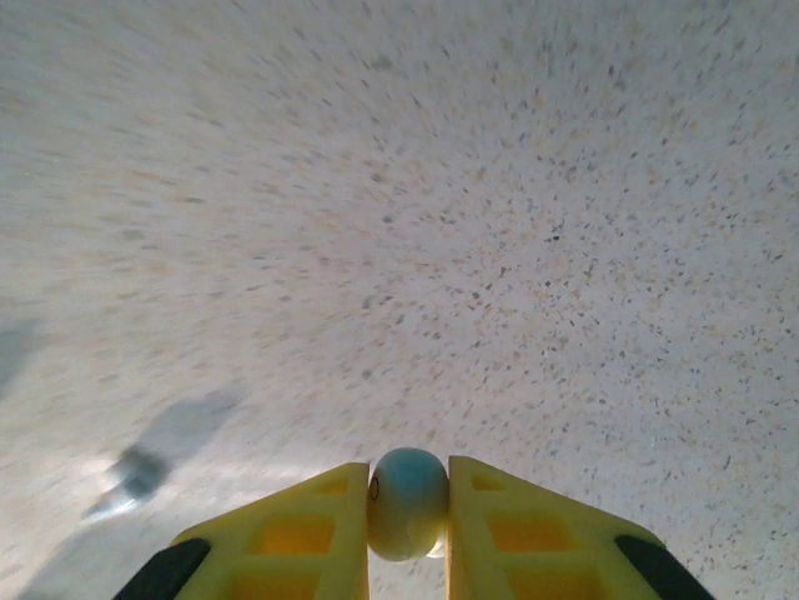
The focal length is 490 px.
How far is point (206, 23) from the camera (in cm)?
18.4
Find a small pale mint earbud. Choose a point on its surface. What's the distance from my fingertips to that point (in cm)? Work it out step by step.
Where the fingertips would meet: at (408, 486), depth ≈ 9.3 cm
Small pale mint earbud: at (408, 501), depth ≈ 8.3 cm
Ahead = object depth - fingertip depth = 8.3 - 9.3 = -1.0 cm
Right of the fingertips ≈ 0.0 cm
Down from the fingertips ≈ -0.1 cm
Distance = √(ahead² + right² + down²) = √((-1.0)² + 0.0² + (-0.1)²) = 1.0 cm
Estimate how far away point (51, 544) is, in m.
0.214
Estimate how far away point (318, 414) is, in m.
0.218
